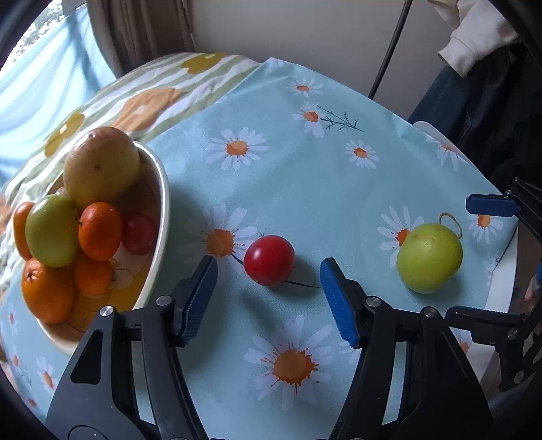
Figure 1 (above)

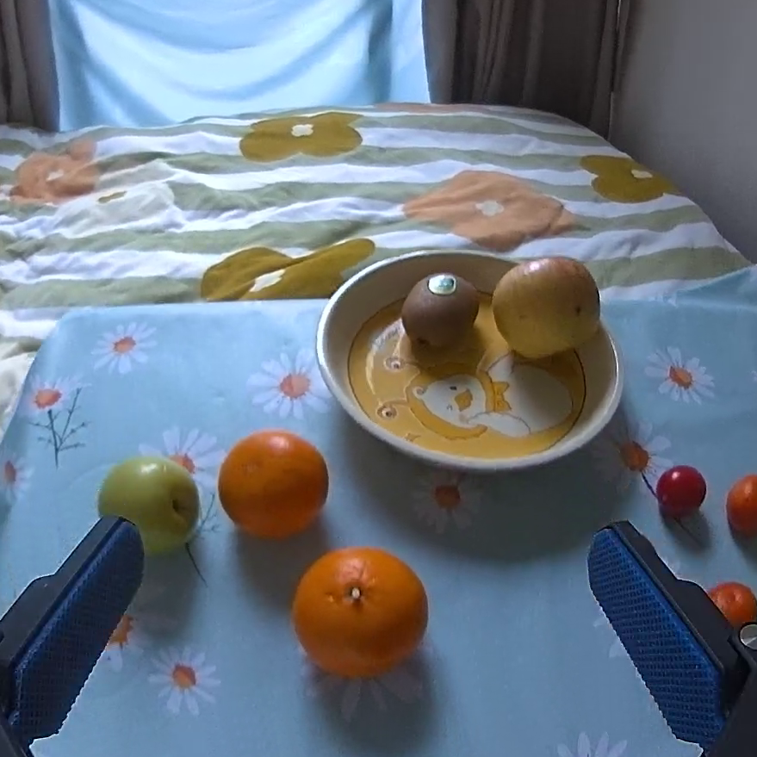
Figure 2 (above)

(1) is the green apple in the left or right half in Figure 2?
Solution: left
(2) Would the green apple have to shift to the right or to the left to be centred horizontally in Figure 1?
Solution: left
